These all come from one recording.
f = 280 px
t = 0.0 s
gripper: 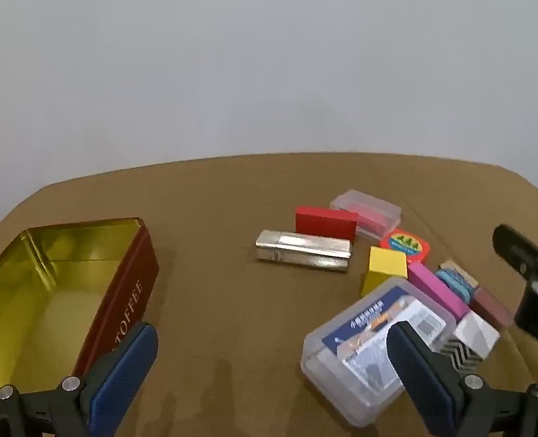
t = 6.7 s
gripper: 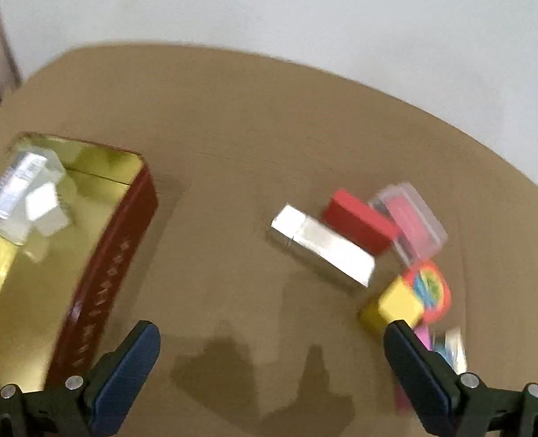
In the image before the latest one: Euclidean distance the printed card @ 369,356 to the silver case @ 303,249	11.1 cm
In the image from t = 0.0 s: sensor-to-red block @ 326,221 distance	23.6 cm
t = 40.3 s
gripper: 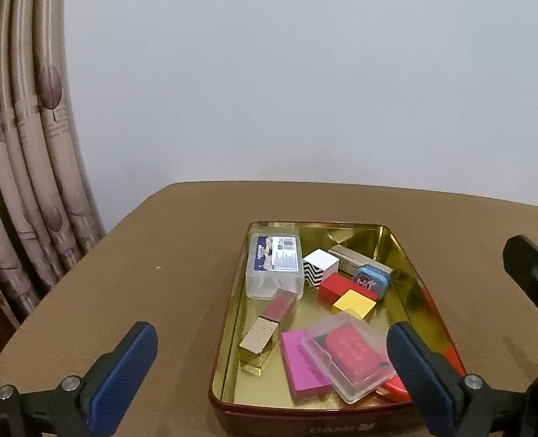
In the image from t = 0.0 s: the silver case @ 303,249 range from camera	21.6 cm
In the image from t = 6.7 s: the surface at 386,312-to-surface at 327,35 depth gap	17.5 cm
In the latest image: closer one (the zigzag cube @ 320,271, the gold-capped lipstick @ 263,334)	the gold-capped lipstick
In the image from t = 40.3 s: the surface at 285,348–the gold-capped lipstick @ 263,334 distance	2.2 cm
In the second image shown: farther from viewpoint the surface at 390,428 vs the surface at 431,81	the surface at 431,81
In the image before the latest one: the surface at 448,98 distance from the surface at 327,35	21.3 cm
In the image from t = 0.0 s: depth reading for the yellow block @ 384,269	17.5 cm
